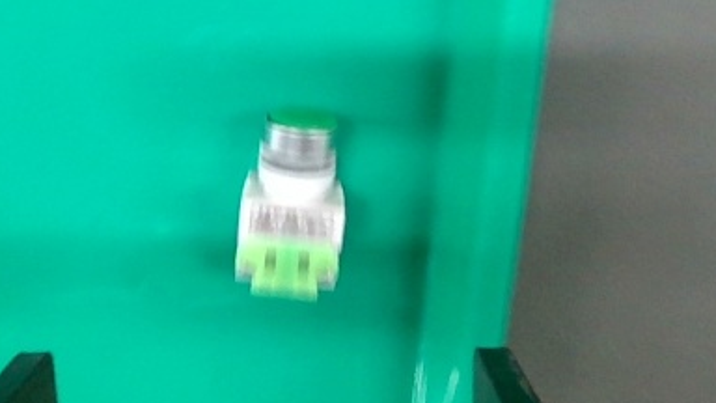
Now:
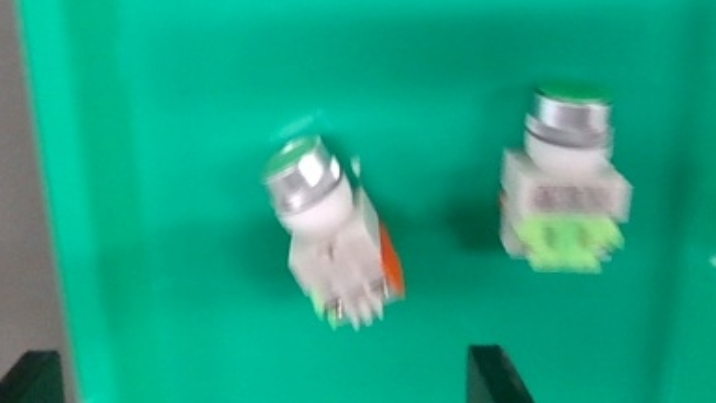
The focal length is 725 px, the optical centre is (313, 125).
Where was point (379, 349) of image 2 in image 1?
[133, 368]
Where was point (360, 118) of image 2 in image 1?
[107, 131]
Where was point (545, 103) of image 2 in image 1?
[274, 129]
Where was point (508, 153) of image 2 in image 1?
[249, 175]
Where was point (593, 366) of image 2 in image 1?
[340, 392]
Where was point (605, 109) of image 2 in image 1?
[327, 138]
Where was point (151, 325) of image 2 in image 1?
out of view
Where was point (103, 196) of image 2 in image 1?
out of view
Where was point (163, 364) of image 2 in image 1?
out of view
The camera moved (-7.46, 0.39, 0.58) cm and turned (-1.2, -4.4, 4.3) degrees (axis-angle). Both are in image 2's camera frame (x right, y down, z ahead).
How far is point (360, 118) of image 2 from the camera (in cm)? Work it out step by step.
In image 1: (107, 131)
Lens distortion: small
Without the rotation = (107, 131) rotated by (1.2, 4.4, -4.3) degrees = (166, 129)
Shift in x = 166 - 360 = -194 px
Pixels from centre = 166 - 313 = -147 px
Depth = (focal length × move right - pixels from centre × move ahead) / shift = (725 × (-7.46) - (-147) × 0.58) / (-194) = (-5408.5 - (-85.26)) / (-194) = -5323.24 / (-194) = 27.4 cm
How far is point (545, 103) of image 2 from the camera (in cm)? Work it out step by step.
In image 1: (274, 129)
Lens distortion: small
Without the rotation = (274, 129) rotated by (1.2, 4.4, -4.3) degrees = (330, 115)
Shift in x = 330 - 545 = -215 px
Pixels from centre = 330 - 313 = 17 px
Depth = (focal length × move right - pixels from centre × move ahead) / shift = (725 × (-7.46) - 17 × 0.58) / (-215) = (-5408.5 - 9.86) / (-215) = -5418.36 / (-215) = 25.2 cm
